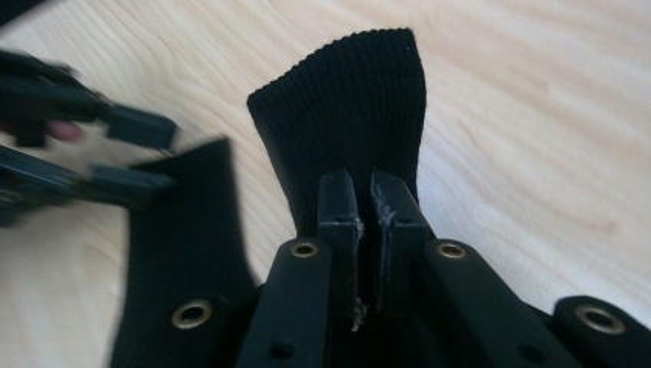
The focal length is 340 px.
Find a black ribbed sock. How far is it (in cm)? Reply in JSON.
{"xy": [338, 114], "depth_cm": 11.4}
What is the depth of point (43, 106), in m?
0.18
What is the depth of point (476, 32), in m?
0.24
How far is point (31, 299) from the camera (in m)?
0.20
